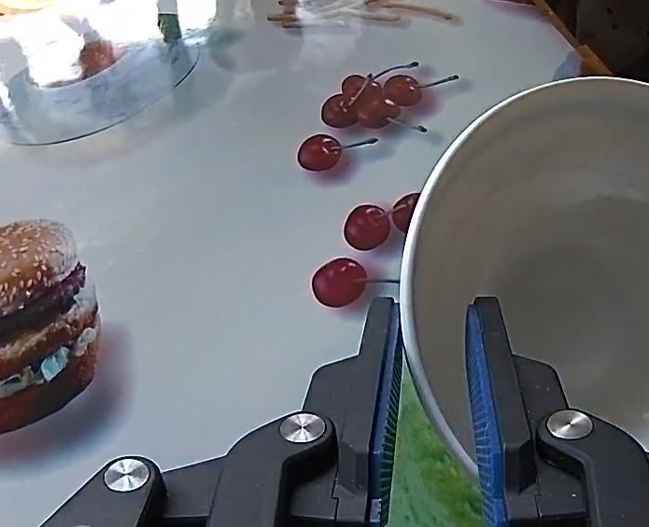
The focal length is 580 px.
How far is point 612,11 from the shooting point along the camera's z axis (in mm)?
417

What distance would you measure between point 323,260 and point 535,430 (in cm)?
14.3

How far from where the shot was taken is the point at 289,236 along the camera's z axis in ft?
0.726

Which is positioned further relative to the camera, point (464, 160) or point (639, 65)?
point (639, 65)

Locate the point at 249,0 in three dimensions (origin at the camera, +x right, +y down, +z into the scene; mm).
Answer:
(-43, -134, 274)

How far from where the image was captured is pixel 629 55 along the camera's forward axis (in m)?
0.453

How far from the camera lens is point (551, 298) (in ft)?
0.505

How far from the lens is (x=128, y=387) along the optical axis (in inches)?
7.70

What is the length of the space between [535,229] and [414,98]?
0.403 feet

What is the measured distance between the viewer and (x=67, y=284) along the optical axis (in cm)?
20.9

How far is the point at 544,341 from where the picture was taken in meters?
0.155

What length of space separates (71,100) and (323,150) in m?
0.124

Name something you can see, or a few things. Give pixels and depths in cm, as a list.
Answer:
- white bowl [604, 253]: 15.0 cm
- table [170, 215]: 22.3 cm

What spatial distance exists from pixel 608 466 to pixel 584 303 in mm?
94

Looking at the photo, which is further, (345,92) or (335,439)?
(345,92)

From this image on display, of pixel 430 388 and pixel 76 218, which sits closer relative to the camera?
pixel 430 388

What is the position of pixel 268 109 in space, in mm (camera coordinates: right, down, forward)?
(-26, -67, 245)

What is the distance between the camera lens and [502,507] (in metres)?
0.071
